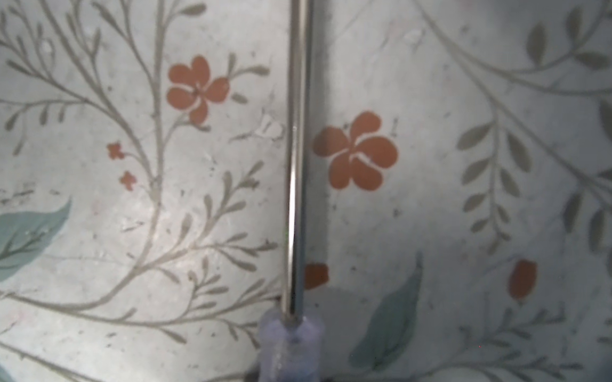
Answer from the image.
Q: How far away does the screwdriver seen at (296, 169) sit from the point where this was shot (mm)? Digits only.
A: 77
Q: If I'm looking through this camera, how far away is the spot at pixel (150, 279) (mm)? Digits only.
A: 86
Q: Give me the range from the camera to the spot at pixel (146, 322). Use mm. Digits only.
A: 89
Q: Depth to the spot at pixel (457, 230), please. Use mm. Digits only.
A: 83
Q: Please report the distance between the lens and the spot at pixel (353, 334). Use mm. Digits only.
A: 89
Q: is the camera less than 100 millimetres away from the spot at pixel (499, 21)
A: yes
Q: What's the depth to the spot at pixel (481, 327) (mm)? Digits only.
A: 89
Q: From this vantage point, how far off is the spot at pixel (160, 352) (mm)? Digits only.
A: 91
